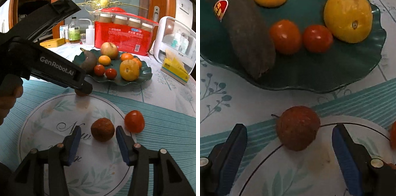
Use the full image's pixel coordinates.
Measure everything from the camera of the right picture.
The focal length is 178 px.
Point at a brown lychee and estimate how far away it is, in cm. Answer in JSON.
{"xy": [297, 128], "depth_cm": 11.3}
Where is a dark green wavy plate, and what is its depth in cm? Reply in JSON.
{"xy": [346, 72], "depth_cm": 15.4}
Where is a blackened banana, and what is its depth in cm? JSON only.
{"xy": [236, 17], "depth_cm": 12.6}
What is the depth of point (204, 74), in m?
0.136
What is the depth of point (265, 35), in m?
0.127
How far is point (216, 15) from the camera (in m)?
0.141
